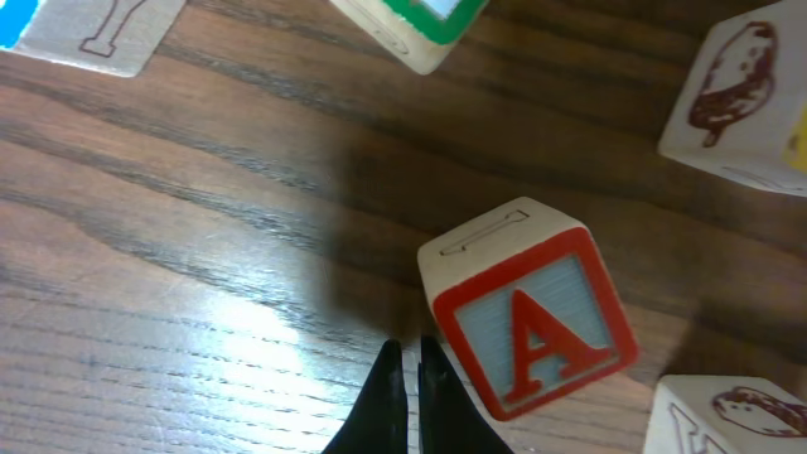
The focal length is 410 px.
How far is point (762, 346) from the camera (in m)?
0.107
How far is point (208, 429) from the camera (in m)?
0.107
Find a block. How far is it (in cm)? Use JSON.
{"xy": [525, 307], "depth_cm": 7.0}
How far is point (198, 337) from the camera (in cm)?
10.1
